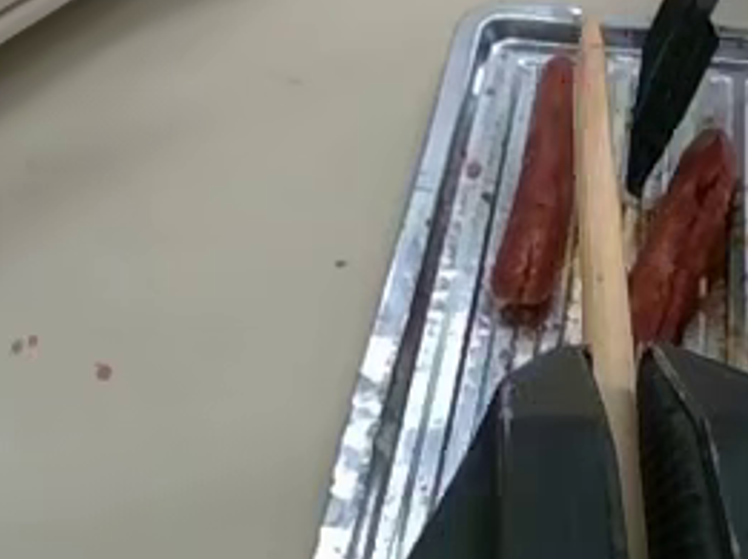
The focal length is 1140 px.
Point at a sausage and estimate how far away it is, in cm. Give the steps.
Pixel: (686, 242)
Edge pixels: (647, 225), (723, 252)
Size in the image = sqrt((723 - 647)**2 + (252 - 225)**2) = 81 px
Real size ~ 2.2 cm
Depth = focal length * real size / size in the image = 1140 * 2.2 / 81 = 31.0 cm
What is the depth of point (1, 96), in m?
0.379
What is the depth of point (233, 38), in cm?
39.4
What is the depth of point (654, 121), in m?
0.316
